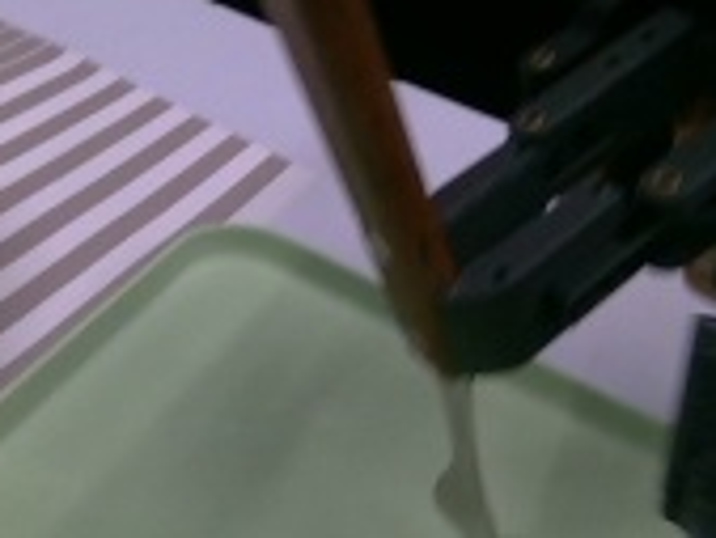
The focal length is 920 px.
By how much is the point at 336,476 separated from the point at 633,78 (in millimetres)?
151

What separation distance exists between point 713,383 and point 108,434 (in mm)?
219

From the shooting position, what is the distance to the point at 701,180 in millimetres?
178

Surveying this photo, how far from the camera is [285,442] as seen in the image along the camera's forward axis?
300 millimetres

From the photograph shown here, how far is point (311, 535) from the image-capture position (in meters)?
0.275

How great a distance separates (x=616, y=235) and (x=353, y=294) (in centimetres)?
18.7

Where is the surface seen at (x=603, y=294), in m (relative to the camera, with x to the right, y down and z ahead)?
(0.046, 0.005, 0.185)

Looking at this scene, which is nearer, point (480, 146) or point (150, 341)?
point (150, 341)

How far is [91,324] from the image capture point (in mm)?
298

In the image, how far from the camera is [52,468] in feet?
0.860

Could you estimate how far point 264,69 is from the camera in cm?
50.8

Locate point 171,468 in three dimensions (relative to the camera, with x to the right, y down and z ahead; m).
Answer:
(-0.058, 0.061, 0.277)

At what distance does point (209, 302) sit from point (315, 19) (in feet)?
0.689

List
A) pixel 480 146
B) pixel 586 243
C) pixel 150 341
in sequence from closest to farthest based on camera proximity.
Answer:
1. pixel 586 243
2. pixel 150 341
3. pixel 480 146

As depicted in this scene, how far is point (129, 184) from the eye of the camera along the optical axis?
39.0cm

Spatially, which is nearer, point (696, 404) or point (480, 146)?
point (696, 404)

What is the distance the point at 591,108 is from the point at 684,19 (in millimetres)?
32

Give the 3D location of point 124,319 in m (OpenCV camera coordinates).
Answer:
(-0.083, 0.018, 0.316)

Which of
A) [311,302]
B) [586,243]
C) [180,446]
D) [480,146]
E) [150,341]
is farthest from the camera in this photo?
[480,146]

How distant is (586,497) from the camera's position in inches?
12.67

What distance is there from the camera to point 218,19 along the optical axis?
0.544 metres

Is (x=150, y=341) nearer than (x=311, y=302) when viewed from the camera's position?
Yes
